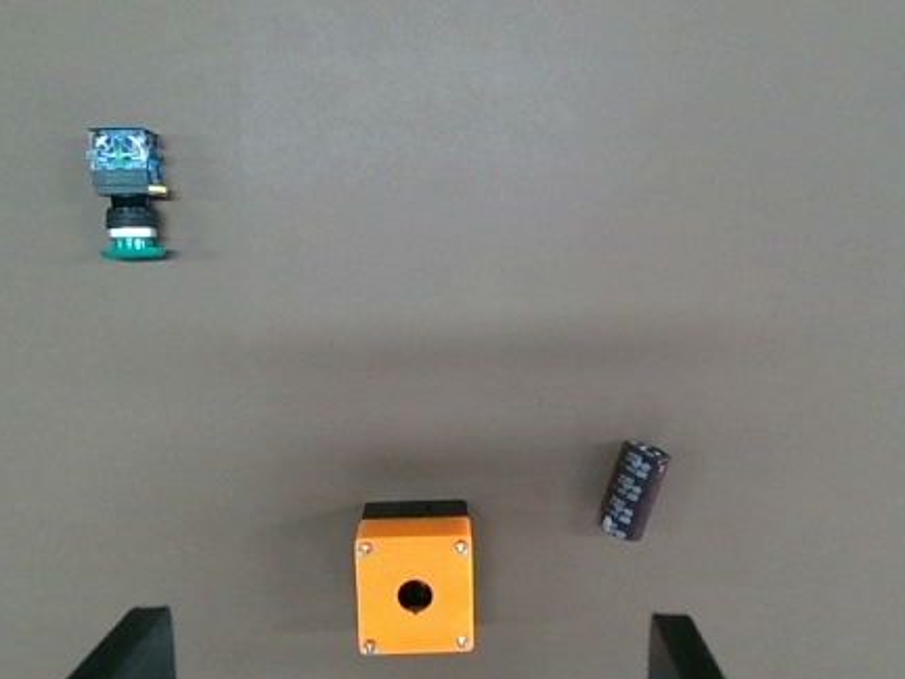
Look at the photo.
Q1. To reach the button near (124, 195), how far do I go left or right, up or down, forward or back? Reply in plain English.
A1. 0.197 m to the left, 0.108 m up and 0.344 m forward from the fingertips.

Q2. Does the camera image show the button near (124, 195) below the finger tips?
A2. No.

